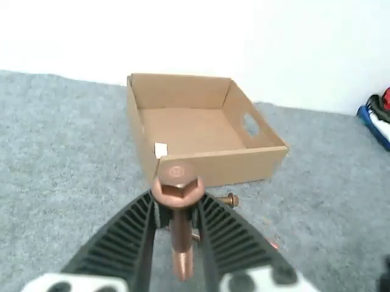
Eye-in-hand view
greater camera distance (the copper hex-head bolt at <177, 189>, point <101, 142>): point <101, 142>
nearer of point <326, 51> and point <101, 150>: point <101, 150>
closer to camera (point <210, 31> vs point <41, 161>): point <41, 161>
3D distance between point <149, 129> and point <101, 142>: 3.1 inches
line length the copper hex-head bolt at <177, 189> to point <41, 161>: 11.5 inches
point <149, 129> camera range: 17.2 inches
point <384, 187> depth (from camera): 19.4 inches
